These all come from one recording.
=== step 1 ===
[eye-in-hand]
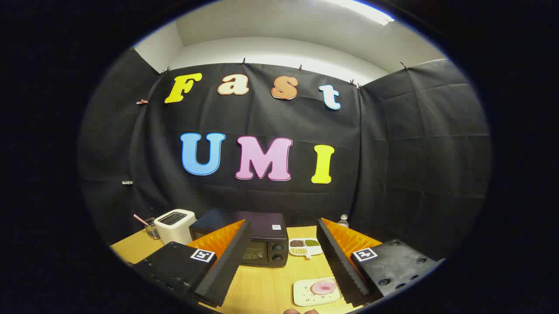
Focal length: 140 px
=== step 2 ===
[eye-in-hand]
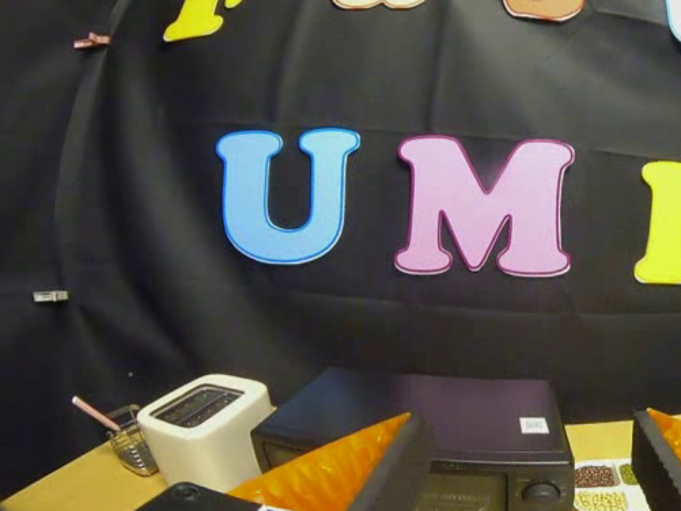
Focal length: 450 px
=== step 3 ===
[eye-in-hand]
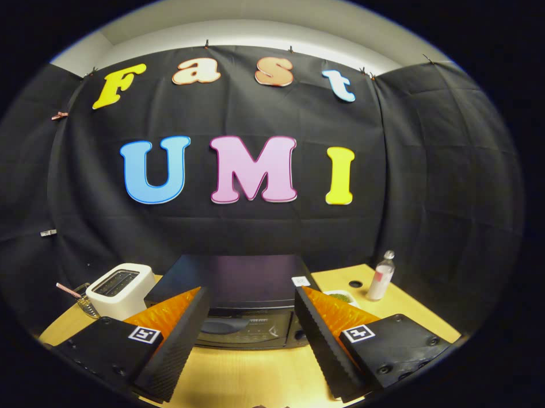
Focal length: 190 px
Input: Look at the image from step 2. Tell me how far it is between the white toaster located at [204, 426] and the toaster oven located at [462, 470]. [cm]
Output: 31.5 centimetres.
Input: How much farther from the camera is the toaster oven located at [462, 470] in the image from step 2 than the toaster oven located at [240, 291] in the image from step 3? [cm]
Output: 6.1 centimetres.
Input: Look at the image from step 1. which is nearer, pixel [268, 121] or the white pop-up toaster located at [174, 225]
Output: The white pop-up toaster located at [174, 225].
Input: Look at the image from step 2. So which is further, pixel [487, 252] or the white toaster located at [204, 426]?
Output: Pixel [487, 252].
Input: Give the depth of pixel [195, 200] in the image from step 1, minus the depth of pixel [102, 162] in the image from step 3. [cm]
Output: 21.7 centimetres.
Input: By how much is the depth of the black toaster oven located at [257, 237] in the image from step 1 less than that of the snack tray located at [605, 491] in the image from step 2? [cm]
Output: 9.0 centimetres.
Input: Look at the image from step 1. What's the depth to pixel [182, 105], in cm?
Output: 79.8 centimetres.
